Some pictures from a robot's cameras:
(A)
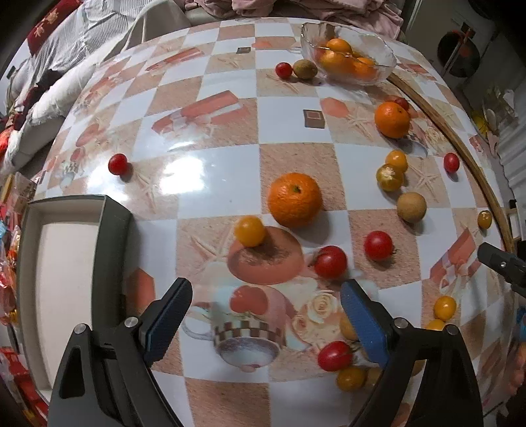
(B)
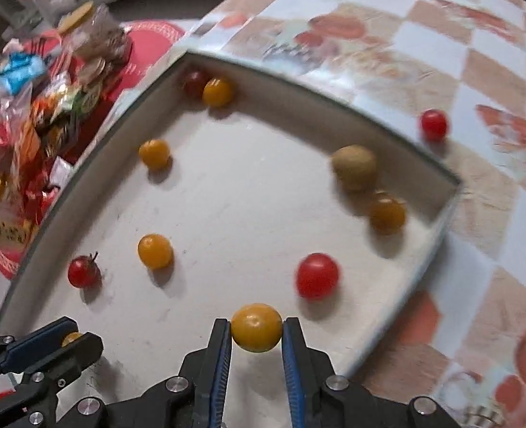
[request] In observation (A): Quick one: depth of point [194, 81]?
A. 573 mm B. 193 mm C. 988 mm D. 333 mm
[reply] B
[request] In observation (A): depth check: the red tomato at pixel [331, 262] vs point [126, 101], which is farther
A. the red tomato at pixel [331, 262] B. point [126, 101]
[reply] B
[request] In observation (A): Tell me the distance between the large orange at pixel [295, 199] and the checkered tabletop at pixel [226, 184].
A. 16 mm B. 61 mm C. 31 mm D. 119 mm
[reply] B
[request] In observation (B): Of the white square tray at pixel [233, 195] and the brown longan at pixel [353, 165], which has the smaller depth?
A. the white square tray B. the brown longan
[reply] B
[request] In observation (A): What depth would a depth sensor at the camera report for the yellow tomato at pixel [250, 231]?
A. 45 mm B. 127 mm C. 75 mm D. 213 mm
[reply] B
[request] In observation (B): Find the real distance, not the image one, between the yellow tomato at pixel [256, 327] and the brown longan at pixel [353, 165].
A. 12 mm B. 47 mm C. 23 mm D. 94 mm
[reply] D
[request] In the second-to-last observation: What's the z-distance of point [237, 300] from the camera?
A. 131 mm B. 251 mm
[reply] A
